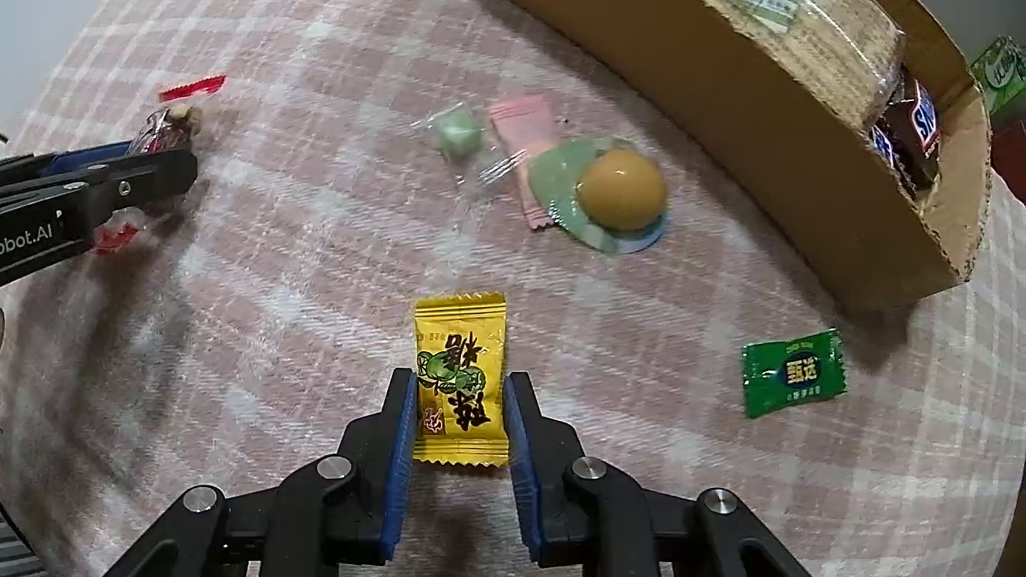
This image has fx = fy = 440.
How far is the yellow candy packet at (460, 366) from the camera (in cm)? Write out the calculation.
Real size ≈ 4.7 cm
Endpoints: (460, 295), (460, 464)
Size in pixels = 464 - 295 = 169 px
Depth = focal length × real size / size in pixels = 440 × 4.7 / 169 = 12.2 cm
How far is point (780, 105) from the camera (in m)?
0.096
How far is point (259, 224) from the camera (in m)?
0.154
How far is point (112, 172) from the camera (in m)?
0.113
